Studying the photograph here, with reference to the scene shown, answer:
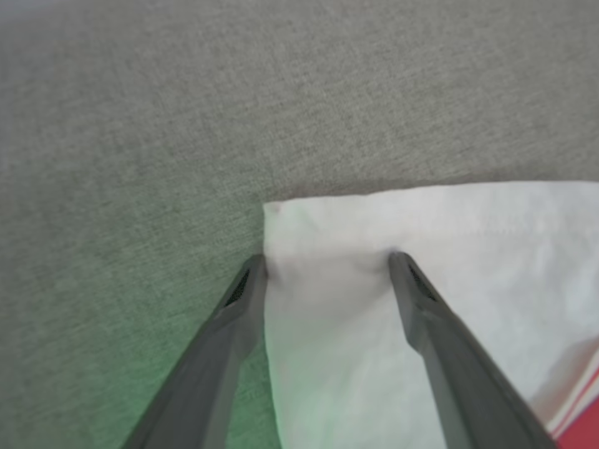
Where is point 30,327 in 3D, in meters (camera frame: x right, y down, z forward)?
(-0.099, 0.038, 0.122)

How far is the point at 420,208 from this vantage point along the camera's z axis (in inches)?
4.50

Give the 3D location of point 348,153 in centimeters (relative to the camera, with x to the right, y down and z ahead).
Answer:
(2.0, -3.0, 12.5)

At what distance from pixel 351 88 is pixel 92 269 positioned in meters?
0.122

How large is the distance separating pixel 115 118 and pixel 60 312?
7.5cm

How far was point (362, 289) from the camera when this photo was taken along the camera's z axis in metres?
0.112

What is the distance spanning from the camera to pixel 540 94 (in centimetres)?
13.5

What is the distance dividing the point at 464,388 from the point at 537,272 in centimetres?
8.7

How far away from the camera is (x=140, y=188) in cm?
12.1

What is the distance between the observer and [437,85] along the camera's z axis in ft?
0.422

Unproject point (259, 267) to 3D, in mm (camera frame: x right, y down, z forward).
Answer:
(-12, 13, 101)

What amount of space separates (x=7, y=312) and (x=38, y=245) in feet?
0.092

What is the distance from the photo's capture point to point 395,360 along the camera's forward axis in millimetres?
108

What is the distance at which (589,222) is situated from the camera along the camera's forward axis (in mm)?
121

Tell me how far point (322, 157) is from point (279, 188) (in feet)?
0.071

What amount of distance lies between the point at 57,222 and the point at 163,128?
0.170ft

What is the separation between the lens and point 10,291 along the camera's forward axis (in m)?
0.121

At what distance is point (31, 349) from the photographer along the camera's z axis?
122 mm
